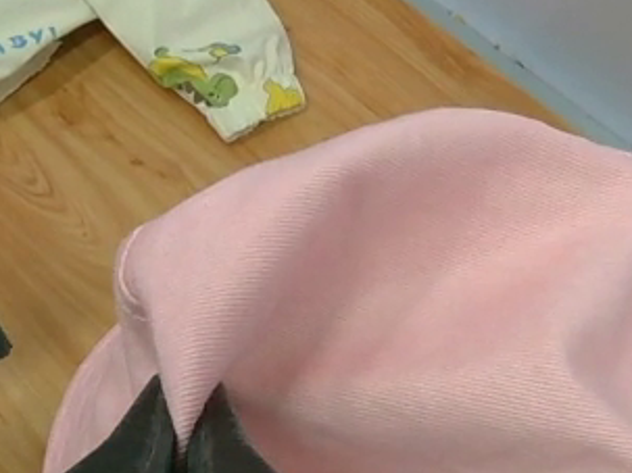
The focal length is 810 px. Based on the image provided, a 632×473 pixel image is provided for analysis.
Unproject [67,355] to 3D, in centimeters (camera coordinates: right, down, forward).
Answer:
(-16.2, 7.8, 51.2)

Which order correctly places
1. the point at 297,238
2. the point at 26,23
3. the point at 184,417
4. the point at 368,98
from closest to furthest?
1. the point at 184,417
2. the point at 297,238
3. the point at 26,23
4. the point at 368,98

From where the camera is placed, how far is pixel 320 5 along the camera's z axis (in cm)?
68.6

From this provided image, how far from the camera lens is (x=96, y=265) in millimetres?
547

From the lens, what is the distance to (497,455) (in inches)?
5.93

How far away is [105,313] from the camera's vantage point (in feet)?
1.738

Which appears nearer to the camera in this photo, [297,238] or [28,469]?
[297,238]

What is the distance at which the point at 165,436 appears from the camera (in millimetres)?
109

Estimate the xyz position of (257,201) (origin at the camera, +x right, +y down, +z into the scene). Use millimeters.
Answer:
(-10, -6, 140)

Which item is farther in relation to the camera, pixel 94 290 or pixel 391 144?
pixel 94 290

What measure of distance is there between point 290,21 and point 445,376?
1.842 ft

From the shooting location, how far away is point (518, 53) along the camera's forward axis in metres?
0.678

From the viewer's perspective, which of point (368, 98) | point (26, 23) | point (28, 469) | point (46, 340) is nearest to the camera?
point (28, 469)

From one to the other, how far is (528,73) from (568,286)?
54.5 centimetres

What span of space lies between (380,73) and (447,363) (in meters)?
0.524

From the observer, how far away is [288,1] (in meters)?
0.686

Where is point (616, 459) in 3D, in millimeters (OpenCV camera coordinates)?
(52, 39, 144)

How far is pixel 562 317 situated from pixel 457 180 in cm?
3.2

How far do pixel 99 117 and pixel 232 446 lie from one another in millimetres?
542

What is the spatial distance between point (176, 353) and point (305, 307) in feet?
0.102

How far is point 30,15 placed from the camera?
58.7 centimetres

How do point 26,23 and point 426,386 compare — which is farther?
point 26,23

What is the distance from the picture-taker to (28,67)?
1.992 ft
